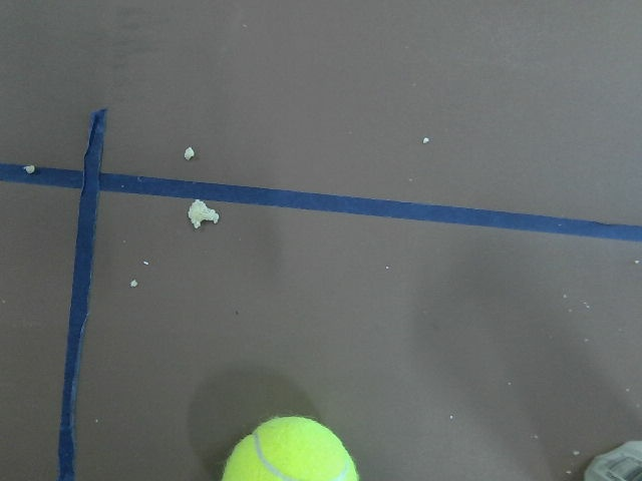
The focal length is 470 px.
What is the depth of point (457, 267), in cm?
27.6
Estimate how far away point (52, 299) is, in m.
0.256
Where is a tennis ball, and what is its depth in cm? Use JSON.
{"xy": [293, 448], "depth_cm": 22.1}
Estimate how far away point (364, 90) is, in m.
0.269
